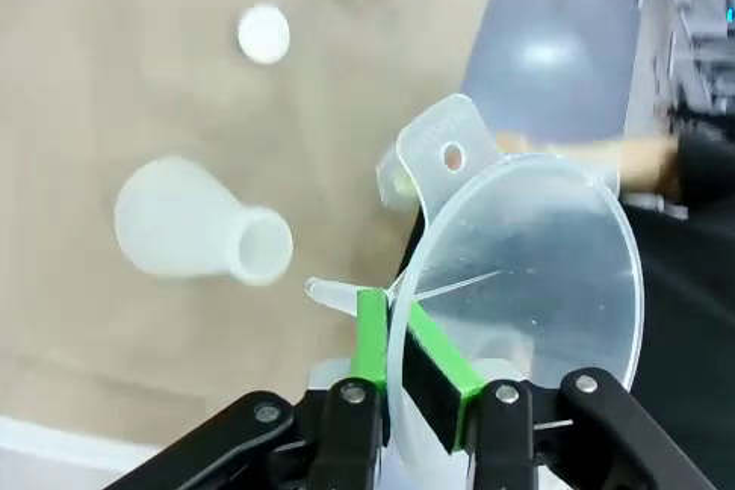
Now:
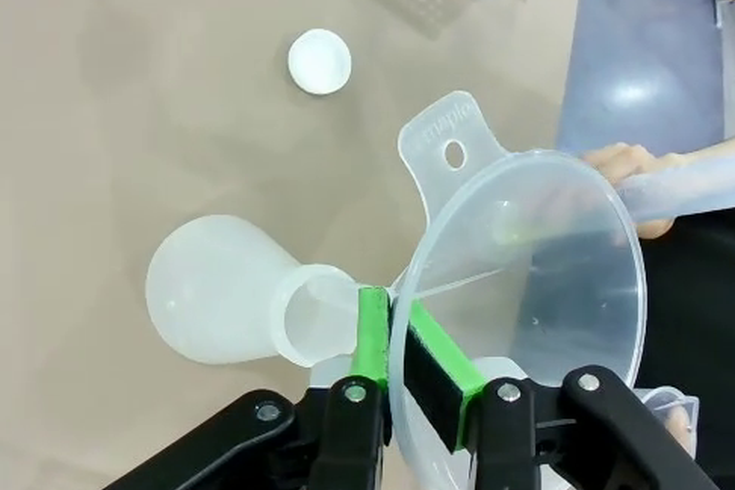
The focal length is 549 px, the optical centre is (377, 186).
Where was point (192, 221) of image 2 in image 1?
[153, 161]
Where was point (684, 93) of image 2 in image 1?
[593, 64]
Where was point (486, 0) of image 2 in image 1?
out of view
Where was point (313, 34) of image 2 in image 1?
[261, 10]
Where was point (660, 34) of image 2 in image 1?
[578, 6]
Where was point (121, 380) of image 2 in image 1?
[89, 289]
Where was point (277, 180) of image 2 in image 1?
[221, 131]
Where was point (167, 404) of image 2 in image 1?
[123, 309]
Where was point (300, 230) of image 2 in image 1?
[235, 173]
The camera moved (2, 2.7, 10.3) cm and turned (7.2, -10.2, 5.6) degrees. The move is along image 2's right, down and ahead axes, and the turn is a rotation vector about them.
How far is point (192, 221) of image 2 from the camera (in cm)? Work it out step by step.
Same point in image 1: (153, 161)
Lens distortion: too large to triangulate
Estimated depth ≈ 37.5 cm
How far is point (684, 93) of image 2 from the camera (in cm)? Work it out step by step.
Same point in image 1: (593, 64)
Lens distortion: too large to triangulate
Estimated depth ≈ 278.3 cm
